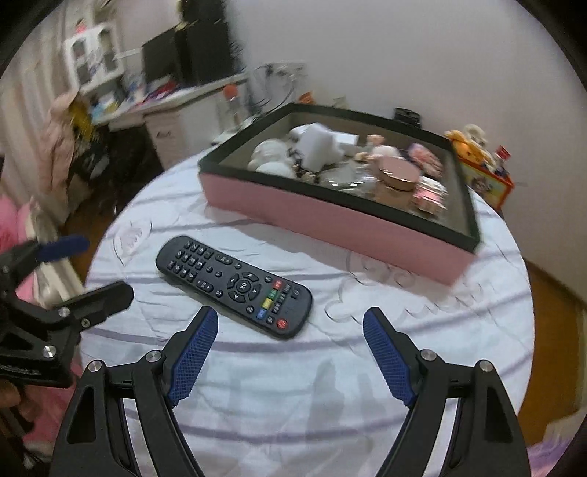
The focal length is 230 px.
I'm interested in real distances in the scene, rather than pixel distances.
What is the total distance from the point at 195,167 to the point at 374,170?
0.254 meters

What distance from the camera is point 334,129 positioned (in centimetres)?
33.2

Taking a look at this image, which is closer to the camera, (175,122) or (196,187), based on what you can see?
(196,187)

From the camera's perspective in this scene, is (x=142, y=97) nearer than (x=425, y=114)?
No

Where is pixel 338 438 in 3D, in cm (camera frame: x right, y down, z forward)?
(3.2, 12.0, 10.6)

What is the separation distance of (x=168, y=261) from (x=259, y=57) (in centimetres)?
128.1

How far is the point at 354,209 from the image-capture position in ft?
0.551

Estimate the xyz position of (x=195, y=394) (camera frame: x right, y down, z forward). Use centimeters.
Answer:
(-6.6, 10.1, 12.7)

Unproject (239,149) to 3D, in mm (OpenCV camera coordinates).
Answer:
(-63, -130, 263)

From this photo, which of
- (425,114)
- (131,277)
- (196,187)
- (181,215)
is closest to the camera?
(131,277)

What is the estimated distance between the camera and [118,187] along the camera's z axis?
1344 millimetres

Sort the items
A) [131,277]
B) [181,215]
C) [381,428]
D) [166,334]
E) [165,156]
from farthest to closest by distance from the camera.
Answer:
1. [165,156]
2. [181,215]
3. [131,277]
4. [166,334]
5. [381,428]

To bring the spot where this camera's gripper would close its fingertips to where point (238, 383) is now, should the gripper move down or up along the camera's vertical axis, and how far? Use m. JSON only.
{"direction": "down", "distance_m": 0.054}

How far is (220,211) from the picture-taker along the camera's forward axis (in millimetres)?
241

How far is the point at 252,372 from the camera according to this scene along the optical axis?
139 mm

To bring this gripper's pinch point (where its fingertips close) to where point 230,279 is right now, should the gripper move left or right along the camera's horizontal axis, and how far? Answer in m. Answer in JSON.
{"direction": "left", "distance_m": 0.048}

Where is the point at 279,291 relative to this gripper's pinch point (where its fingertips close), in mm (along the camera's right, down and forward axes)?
(-9, -6, 40)

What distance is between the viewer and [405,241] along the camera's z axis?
6.46 inches

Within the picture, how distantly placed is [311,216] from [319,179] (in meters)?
0.082

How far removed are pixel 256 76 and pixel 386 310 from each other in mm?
1336

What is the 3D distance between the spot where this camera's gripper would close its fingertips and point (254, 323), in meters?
0.043

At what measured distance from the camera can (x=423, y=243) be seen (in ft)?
0.513

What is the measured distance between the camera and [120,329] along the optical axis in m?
0.154

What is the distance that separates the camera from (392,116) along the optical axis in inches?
33.97

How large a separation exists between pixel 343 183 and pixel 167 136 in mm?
1026

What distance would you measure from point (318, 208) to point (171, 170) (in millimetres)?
266

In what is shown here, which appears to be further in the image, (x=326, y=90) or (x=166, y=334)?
(x=326, y=90)
